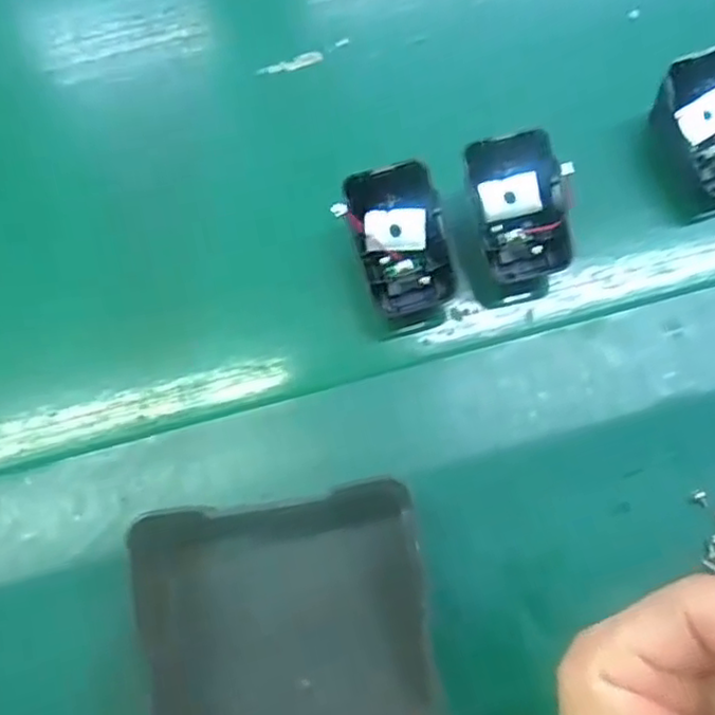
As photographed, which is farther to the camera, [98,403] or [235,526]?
[98,403]

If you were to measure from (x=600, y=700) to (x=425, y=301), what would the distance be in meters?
0.202

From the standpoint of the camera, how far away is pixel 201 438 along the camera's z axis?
33.1 cm

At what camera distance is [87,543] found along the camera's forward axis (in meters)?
0.316

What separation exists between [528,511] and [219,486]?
0.142m

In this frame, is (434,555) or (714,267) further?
(714,267)

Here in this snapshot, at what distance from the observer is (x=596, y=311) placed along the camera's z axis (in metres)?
0.346

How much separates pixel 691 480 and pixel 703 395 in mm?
41

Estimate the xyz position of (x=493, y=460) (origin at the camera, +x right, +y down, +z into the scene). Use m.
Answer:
(0.063, 0.048, 0.321)

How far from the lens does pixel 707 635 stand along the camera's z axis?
0.558 feet

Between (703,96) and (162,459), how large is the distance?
0.321 m

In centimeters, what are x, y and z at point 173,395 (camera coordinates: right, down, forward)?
(-9.1, 1.9, 34.3)

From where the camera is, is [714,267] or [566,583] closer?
[566,583]

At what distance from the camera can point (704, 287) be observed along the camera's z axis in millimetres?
341

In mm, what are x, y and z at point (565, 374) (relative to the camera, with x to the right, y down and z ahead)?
(99, 8, 329)

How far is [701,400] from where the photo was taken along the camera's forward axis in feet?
1.056

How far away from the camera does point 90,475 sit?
329 millimetres

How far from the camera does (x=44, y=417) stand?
344 mm

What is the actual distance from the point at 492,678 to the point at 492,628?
20 millimetres

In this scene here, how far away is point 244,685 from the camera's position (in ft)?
0.986

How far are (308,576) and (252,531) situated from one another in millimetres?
32
